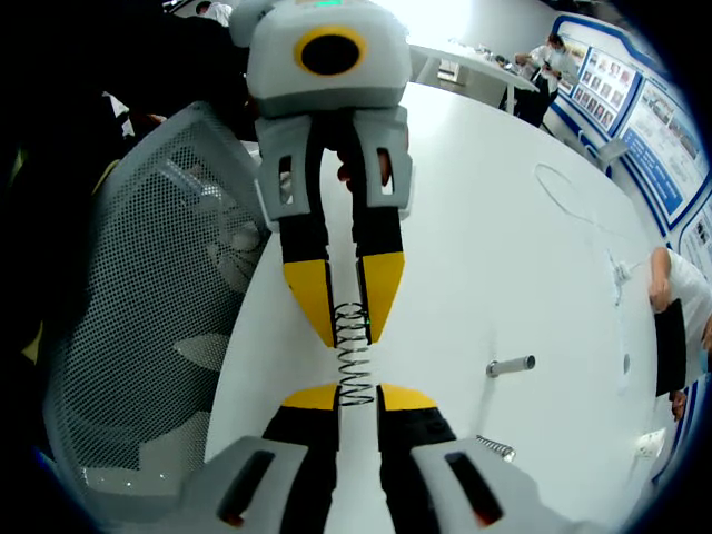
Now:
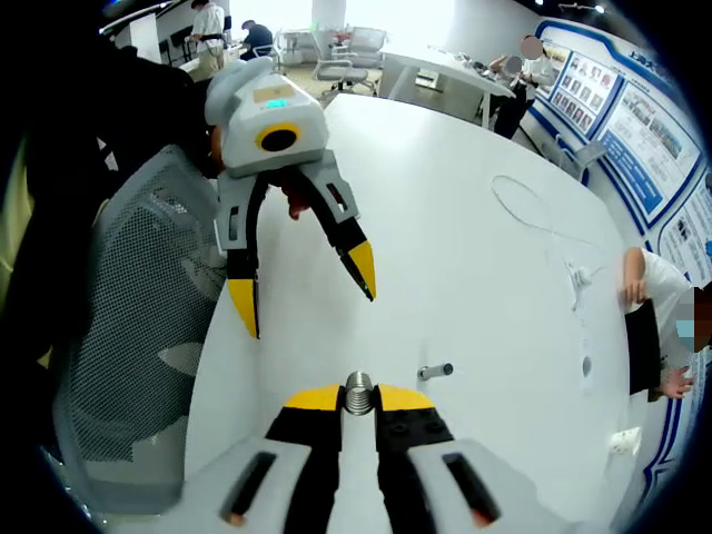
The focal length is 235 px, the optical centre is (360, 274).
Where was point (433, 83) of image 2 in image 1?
[454, 77]
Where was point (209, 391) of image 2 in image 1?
[235, 391]
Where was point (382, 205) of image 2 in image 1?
[434, 183]
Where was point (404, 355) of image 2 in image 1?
[470, 347]
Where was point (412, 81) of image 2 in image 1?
[434, 74]
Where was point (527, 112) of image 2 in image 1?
[550, 108]
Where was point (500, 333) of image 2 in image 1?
[557, 324]
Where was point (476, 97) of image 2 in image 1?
[500, 90]
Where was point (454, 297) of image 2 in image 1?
[515, 284]
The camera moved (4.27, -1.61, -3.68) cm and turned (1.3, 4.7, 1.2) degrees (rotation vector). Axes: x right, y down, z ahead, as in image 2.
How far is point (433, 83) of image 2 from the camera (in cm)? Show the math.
In image 1: (454, 77)
Lens distortion: too large to triangulate
Estimated depth ≈ 281.1 cm
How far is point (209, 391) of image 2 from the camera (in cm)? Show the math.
In image 1: (235, 391)
Lens distortion: too large to triangulate
Estimated depth ≈ 19.9 cm
